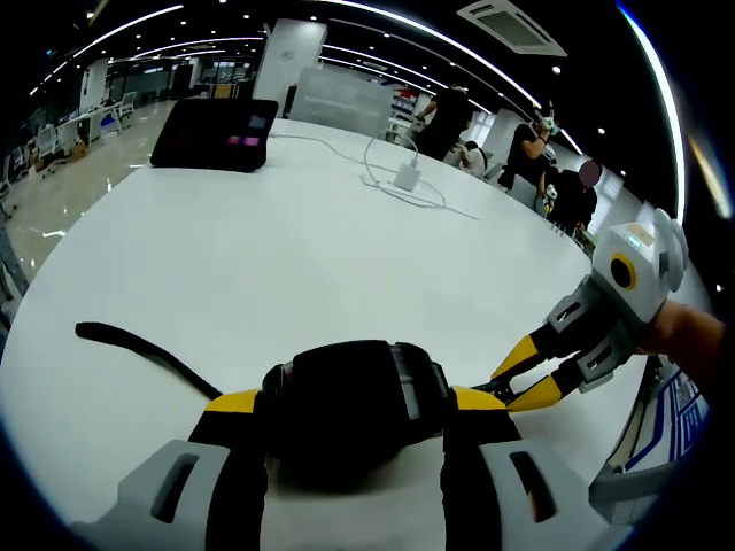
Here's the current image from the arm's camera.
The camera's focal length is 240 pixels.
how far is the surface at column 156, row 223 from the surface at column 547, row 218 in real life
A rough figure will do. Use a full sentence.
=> The straight-line distance between the surface at column 547, row 218 and the surface at column 156, row 223 is 182cm.
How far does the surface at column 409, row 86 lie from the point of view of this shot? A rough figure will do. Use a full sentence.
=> As far as I can tell, the surface at column 409, row 86 is 493cm from the camera.
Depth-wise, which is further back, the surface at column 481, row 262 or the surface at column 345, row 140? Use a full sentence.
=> For the surface at column 481, row 262 versus the surface at column 345, row 140, the deeper object is the surface at column 345, row 140.
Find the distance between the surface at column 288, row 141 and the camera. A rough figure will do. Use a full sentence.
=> The depth at the surface at column 288, row 141 is 55cm.
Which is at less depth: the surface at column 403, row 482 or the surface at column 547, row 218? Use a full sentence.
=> Between the surface at column 403, row 482 and the surface at column 547, row 218, the lens is nearest to the surface at column 403, row 482.
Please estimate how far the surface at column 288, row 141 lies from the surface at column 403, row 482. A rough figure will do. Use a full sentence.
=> From the surface at column 288, row 141 to the surface at column 403, row 482 it is 69cm.
